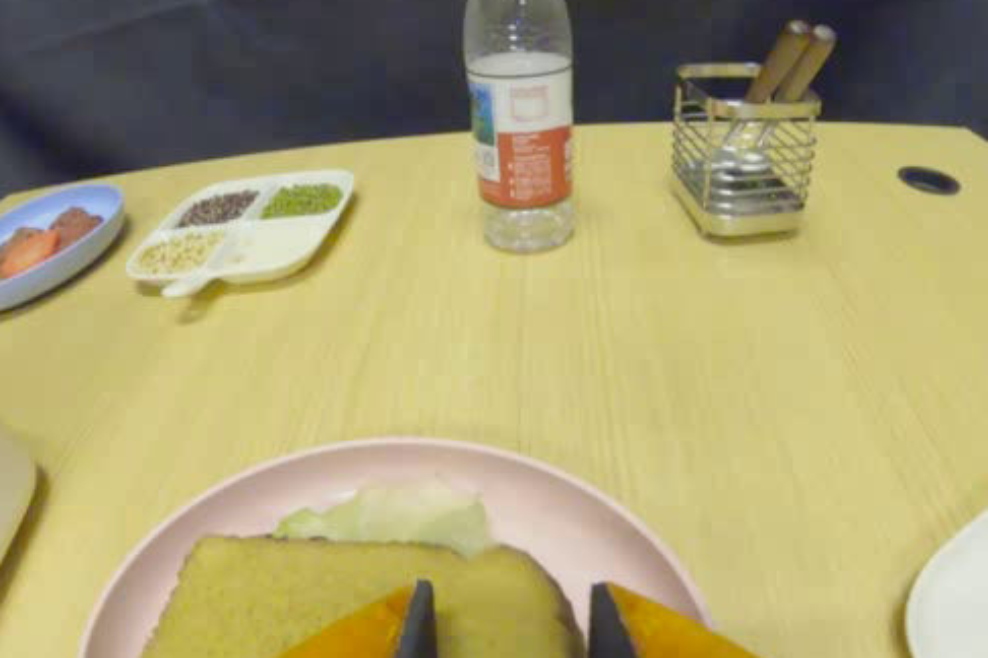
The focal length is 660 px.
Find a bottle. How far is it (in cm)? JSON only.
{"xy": [511, 13], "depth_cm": 32.2}
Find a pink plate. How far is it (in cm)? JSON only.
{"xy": [566, 524], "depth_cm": 20.7}
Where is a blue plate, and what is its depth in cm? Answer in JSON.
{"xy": [78, 200], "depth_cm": 51.3}
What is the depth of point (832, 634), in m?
0.184
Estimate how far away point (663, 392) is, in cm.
30.2
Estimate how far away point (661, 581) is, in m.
0.180
